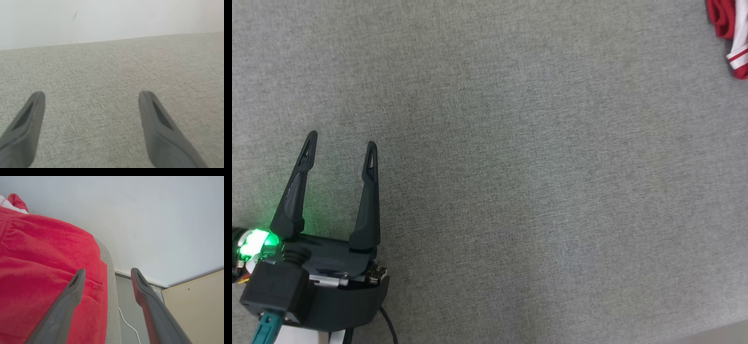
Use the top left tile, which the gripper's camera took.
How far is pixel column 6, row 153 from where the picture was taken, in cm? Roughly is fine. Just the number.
7

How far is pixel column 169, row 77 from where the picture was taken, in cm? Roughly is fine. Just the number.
23

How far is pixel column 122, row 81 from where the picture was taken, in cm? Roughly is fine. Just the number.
21

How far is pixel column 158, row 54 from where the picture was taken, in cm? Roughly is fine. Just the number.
29

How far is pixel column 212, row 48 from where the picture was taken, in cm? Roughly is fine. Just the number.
33

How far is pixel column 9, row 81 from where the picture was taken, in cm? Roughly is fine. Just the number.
19

